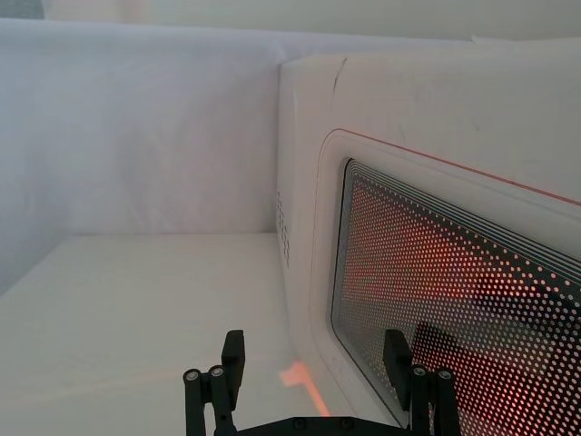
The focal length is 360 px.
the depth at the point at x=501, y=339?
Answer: 12.6 cm.
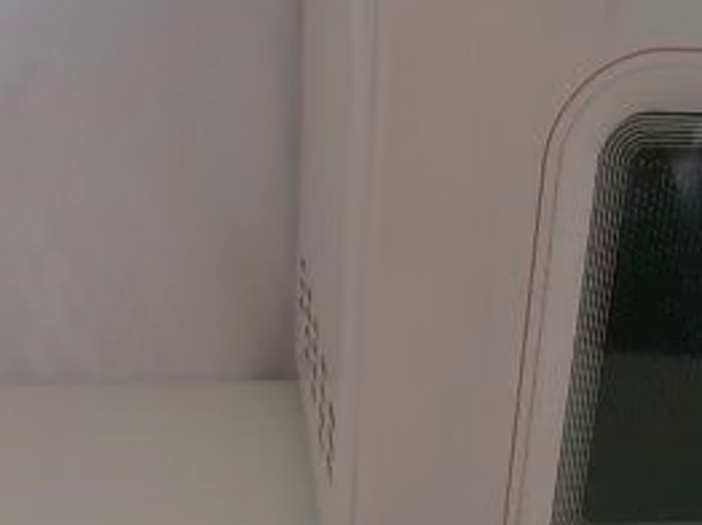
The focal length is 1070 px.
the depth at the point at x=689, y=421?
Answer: 29.1 cm.
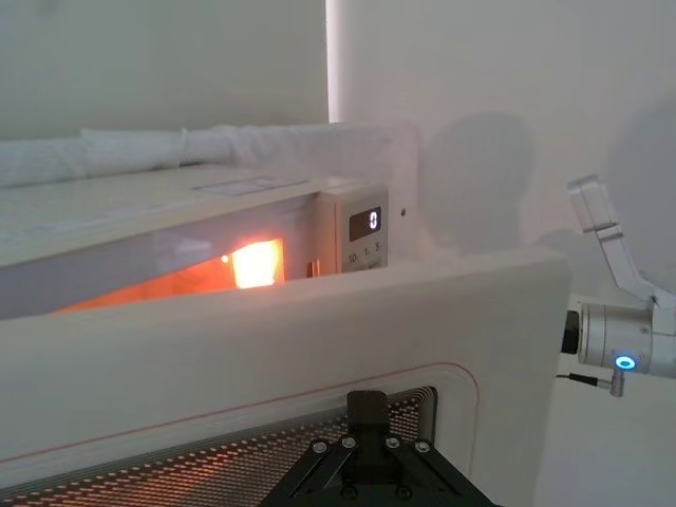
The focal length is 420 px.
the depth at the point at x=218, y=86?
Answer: 75.2 cm.
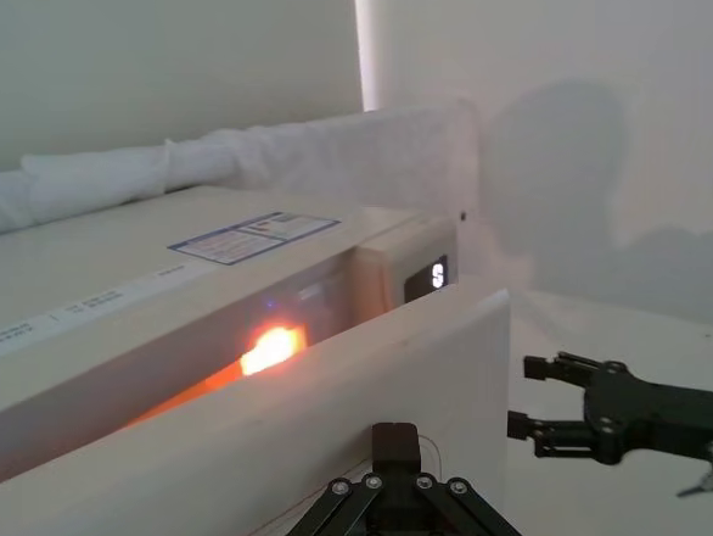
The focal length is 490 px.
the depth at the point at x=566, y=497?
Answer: 46.2 cm.
